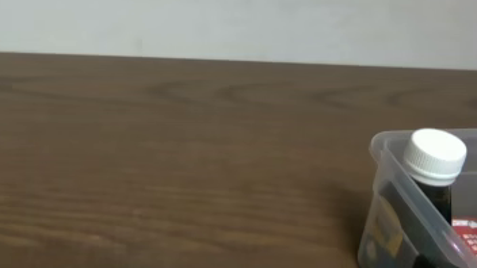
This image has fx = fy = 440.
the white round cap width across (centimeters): 3
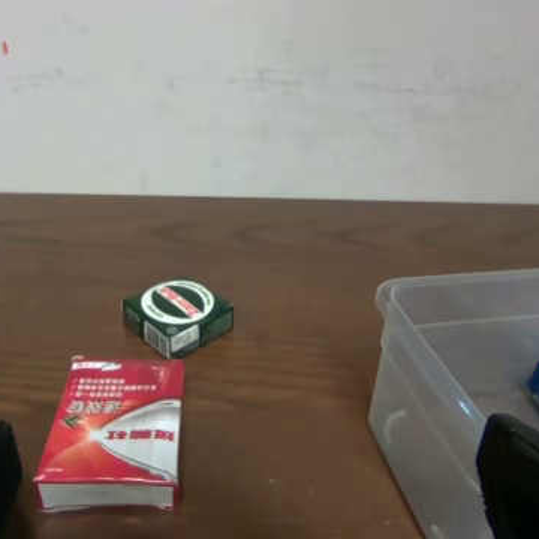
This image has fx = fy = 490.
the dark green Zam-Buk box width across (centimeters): 7
